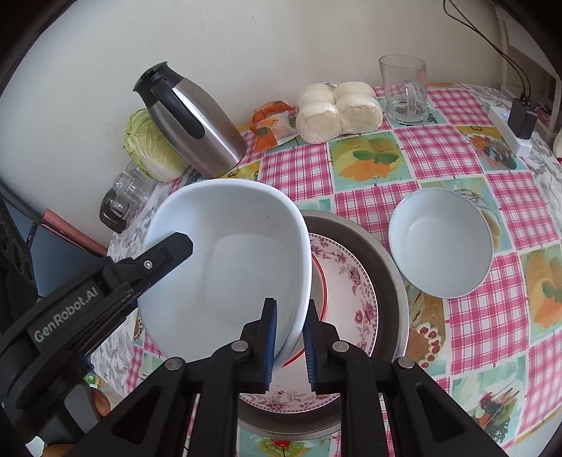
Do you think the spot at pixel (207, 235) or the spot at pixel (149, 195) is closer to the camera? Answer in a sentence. It looks like the spot at pixel (207, 235) is nearer.
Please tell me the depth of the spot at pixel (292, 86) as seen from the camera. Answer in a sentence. It's 16.4 inches away.
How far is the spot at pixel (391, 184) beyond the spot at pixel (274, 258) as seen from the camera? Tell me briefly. 4.6 inches behind.
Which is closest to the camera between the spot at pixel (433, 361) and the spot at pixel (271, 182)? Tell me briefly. The spot at pixel (433, 361), it seems.
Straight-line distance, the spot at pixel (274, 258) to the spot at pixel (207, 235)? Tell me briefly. Straight line: 2.1 inches.
